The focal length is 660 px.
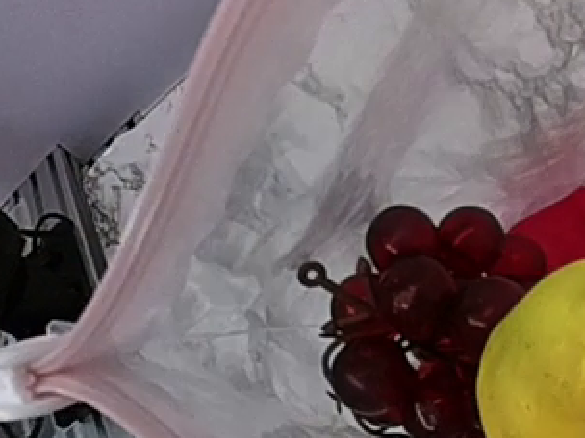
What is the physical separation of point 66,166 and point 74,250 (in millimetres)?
130

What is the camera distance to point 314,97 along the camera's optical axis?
502 mm

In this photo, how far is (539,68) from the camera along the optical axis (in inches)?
16.02

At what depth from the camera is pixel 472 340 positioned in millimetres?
155

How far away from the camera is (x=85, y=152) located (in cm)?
70.7

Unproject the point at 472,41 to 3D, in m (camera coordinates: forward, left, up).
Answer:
(0.447, -0.125, 0.127)

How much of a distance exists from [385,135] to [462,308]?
30.1 cm

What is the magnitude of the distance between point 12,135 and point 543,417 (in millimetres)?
663

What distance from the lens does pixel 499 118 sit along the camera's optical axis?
0.406 m

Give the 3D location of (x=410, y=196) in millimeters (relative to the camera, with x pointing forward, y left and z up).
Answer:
(414, -74, 14)

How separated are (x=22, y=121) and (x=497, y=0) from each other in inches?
19.04

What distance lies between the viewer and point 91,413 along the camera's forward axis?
48.3cm

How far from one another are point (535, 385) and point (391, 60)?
1.282ft

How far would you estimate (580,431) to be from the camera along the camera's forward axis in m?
0.118

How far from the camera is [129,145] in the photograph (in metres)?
0.613

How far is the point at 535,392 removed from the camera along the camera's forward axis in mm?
121

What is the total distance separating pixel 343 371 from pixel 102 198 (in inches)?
18.62

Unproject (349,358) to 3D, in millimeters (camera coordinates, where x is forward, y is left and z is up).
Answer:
(168, -15, -36)
